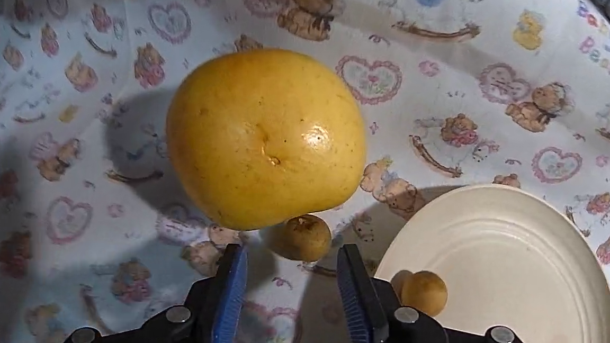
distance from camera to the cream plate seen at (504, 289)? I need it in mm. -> 151 millimeters.
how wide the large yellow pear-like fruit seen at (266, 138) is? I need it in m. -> 0.081 meters.
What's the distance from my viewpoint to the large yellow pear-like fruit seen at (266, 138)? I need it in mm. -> 111 millimeters.
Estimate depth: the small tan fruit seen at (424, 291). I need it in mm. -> 134 millimeters.
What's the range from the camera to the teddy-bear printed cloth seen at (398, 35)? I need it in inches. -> 5.6 inches.
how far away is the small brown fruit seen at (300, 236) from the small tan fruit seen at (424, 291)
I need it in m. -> 0.065 meters.
